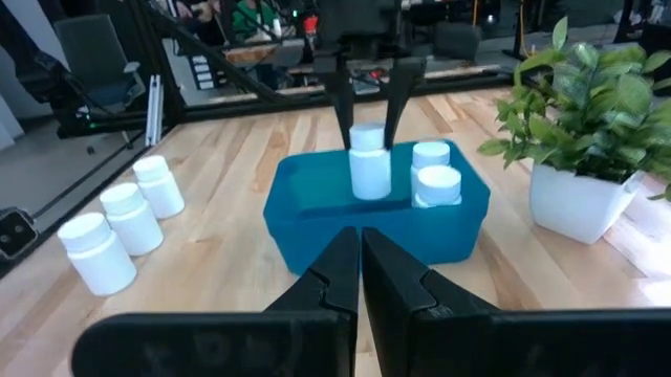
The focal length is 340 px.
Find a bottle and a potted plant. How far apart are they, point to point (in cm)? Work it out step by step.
Bottle: at (131, 219), depth ≈ 34.7 cm
Potted plant: at (598, 142), depth ≈ 24.2 cm
Gap in the image plane ≈ 40.0 cm
Depth gap = 34.7 − 24.2 = 10.5 cm
Distance = √(gap in the image plane² + depth gap²) = √(40.0² + 10.5²) = 41.4 cm
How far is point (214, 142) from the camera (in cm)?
63.8
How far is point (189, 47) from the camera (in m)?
0.711
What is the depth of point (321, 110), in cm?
71.9
